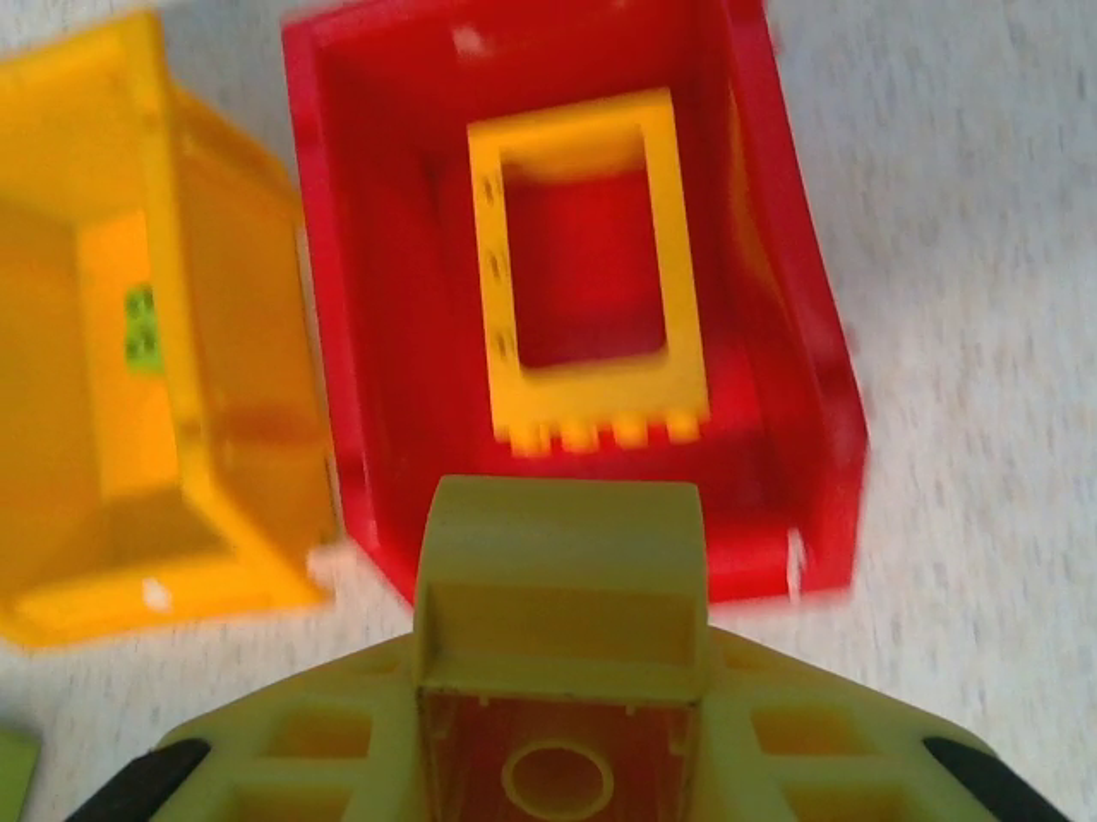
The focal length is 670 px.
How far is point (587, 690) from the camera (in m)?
0.067
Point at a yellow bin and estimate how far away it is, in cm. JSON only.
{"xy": [165, 492], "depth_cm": 25.9}
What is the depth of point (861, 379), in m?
0.215
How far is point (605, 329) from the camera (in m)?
0.230
